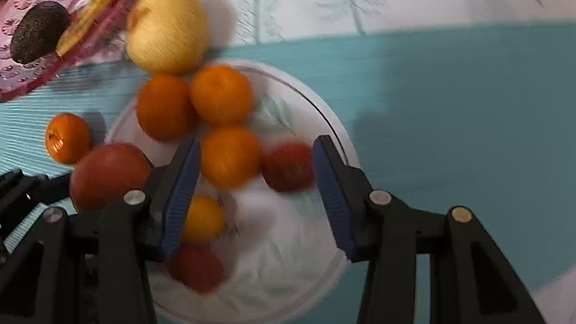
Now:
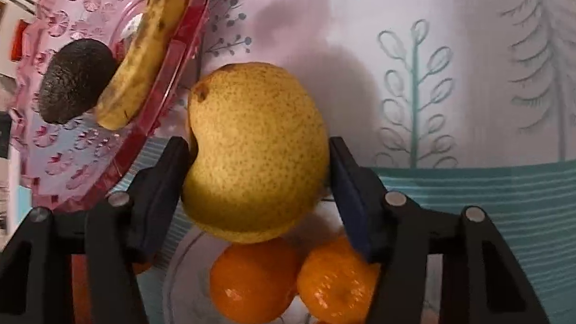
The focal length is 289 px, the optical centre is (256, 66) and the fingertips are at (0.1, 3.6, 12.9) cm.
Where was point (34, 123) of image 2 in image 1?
[0, 64]
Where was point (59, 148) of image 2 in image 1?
[19, 77]
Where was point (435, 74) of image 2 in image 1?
[269, 0]
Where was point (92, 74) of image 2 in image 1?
[58, 21]
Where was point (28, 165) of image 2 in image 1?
out of view
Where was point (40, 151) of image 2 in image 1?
[4, 80]
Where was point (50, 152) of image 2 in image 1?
[12, 80]
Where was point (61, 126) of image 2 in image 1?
[22, 66]
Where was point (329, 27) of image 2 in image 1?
out of view
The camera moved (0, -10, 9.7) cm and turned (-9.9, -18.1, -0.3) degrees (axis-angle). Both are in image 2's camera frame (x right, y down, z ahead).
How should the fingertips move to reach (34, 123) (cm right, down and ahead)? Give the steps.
Match in image 1: (0, 64)
Lens distortion: too large to triangulate
Estimated depth: about 20.3 cm
Right of the camera: about -20.4 cm
Down from the camera: about 5.3 cm
From the fingertips = (right, down, depth) - fingertips = (-20.4, 5.3, 20.3) - (0.1, 3.6, 12.9) = (-20.5, 1.7, 7.4) cm
If I closed now, would that point be between the fingertips? no
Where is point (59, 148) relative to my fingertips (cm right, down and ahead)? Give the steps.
Match in image 1: (19, 77)
Lens distortion: too large to triangulate
Estimated depth: about 18.6 cm
Right of the camera: about -15.8 cm
Down from the camera: about 6.6 cm
From the fingertips = (right, down, depth) - fingertips = (-15.8, 6.6, 18.6) - (0.1, 3.6, 12.9) = (-15.9, 3.0, 5.7) cm
If I closed now, would that point be between the fingertips? no
